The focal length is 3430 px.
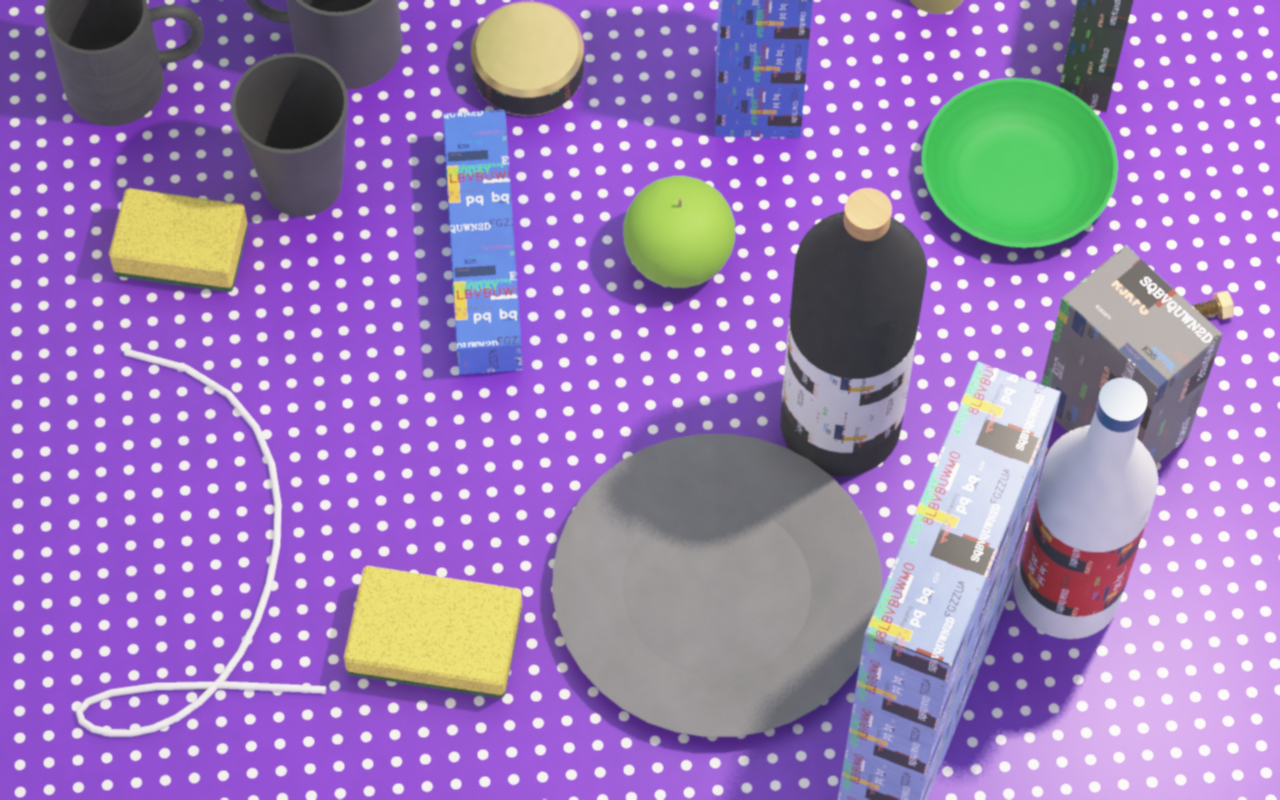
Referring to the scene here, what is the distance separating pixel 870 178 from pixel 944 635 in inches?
23.30

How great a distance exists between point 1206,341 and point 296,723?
0.678m

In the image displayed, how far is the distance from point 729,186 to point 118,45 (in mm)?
463

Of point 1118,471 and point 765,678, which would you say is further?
point 765,678

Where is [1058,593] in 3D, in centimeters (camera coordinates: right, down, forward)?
(28.6, 13.2, 234.7)

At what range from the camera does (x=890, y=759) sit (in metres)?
2.231

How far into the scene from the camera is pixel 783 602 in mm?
2417

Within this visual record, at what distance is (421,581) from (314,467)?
0.435 ft

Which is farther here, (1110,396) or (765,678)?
(765,678)

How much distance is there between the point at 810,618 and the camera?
2.410m

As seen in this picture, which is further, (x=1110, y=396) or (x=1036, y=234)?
(x=1036, y=234)

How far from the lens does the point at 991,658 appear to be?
240.3 cm

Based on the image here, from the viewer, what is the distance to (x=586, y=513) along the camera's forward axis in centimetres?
243.5

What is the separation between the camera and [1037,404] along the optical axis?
2.139 metres

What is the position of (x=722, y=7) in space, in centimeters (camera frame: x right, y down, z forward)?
(5.8, -27.8, 243.1)

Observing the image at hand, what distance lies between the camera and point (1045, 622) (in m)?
2.396

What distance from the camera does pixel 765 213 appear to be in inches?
100.83
